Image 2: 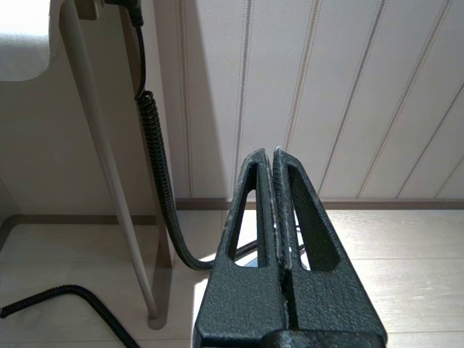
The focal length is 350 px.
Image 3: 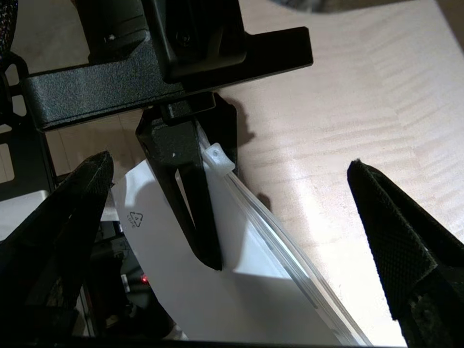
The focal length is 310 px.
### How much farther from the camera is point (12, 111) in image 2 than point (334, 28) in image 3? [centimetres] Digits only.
45.3

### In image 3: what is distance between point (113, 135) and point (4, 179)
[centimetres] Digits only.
71.9

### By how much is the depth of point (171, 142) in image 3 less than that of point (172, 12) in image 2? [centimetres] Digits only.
48.7

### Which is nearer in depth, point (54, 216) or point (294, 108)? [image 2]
point (294, 108)

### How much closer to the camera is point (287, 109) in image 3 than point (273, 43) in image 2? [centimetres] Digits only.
40.2

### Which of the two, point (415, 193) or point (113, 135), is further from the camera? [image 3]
point (113, 135)

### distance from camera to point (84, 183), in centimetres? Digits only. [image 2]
92.8

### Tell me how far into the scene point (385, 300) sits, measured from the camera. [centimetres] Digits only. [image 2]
89.0

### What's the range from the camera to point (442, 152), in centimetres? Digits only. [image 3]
27.2

